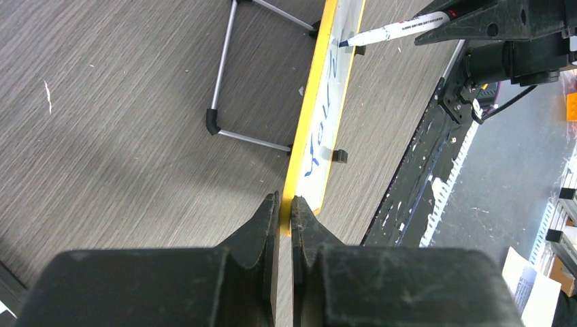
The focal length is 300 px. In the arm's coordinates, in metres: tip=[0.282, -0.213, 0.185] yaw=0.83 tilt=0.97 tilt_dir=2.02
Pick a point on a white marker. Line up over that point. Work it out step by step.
White marker: pixel (427, 22)
Spot straight below the gripper: (206, 183)
Offset right in the picture ~ 0.110 m
Offset up in the picture ~ 0.115 m
Picture right, in the arm's axes = (cos(yaw), sin(yaw)) = (cos(0.83), sin(0.83)) = (0.675, 0.738)
Picture up, in the arm's axes = (-sin(yaw), cos(yaw)) = (-0.738, 0.675)
Move = offset right * picture right + offset up * picture up = 0.110 * (0.675, 0.738) + 0.115 * (-0.738, 0.675) = (-0.011, 0.159) m
New position = tip + move = (0.282, -0.213) + (-0.011, 0.159) = (0.271, -0.054) m
Length of the move = sqrt((-0.011)**2 + 0.159**2) = 0.159 m
Lined up already (within 0.02 m)? 0.159 >= 0.02, so no
